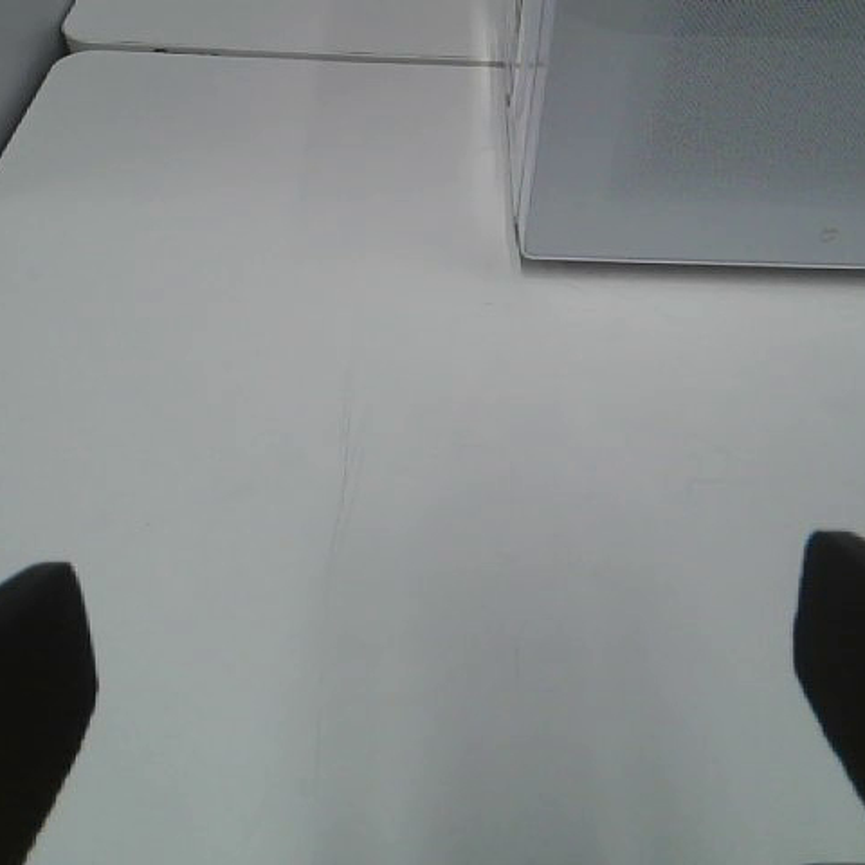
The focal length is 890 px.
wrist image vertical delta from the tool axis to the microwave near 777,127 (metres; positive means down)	-0.037
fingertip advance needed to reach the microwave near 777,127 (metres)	0.380
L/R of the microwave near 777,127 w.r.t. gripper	right
